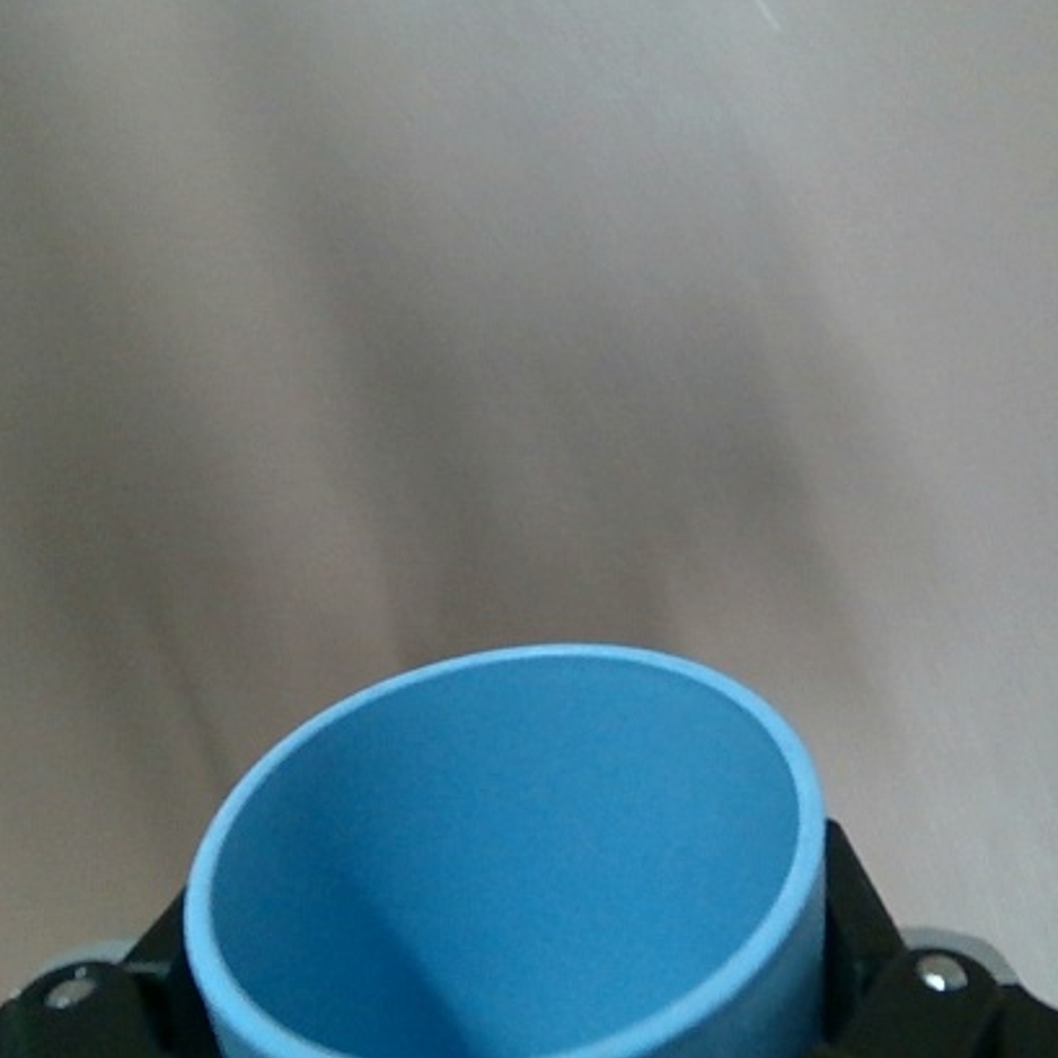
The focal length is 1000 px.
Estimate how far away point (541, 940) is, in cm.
15.5
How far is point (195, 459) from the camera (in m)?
0.29
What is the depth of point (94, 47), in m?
0.31
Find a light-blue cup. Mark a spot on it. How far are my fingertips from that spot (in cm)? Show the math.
Where the fingertips would meet: pixel (543, 852), depth ≈ 16.4 cm
Light-blue cup: pixel (518, 878), depth ≈ 15.3 cm
Forward = object depth − fingertip depth = 15.3 − 16.4 = -1.1 cm
Right of the fingertips ≈ -0.3 cm
Down from the fingertips ≈ 0.0 cm
Straight-line distance = √(forward² + right² + down²) = √((-1.1)² + (-0.3)² + 0.0²) = 1.1 cm
